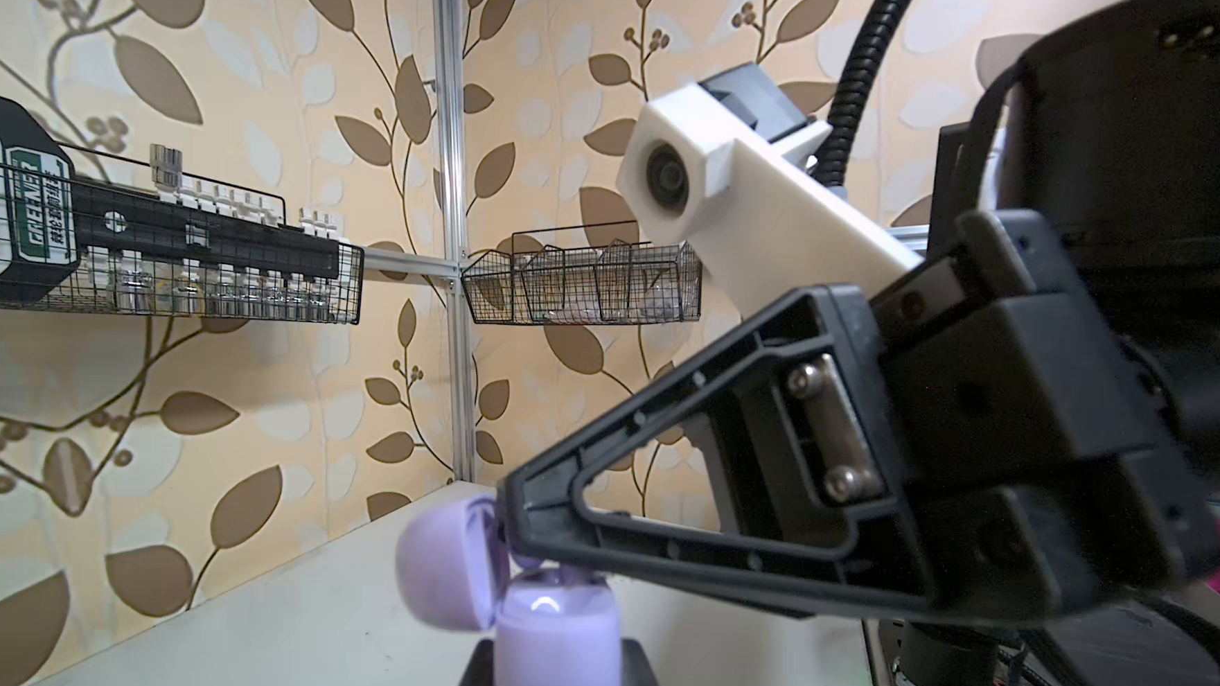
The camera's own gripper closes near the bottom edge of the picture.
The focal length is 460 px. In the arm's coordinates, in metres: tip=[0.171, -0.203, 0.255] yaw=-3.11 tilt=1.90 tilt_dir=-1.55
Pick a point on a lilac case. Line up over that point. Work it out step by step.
Lilac case: at (554, 678)
Going straight down, the gripper lands at: (555, 671)
Offset right in the image ≈ 0.000 m
Offset up in the image ≈ -0.027 m
Image right, in the arm's axes = (cos(yaw), sin(yaw)) = (cos(-3.11), sin(-3.11)) = (-1.000, -0.032)
Image up, in the arm's axes = (-sin(yaw), cos(yaw)) = (0.032, -1.000)
Move = offset right × image right + offset up × image up = 0.000 × (-1.000, -0.032) + (-0.027) × (0.032, -1.000) = (-0.001, 0.027) m
New position = tip + move = (0.171, -0.203) + (-0.001, 0.027) = (0.170, -0.176) m
Length of the move = √((-0.001)² + 0.027²) = 0.027 m
Lined up to begin with (within 0.02 m)? 0.027 ≥ 0.02, so no
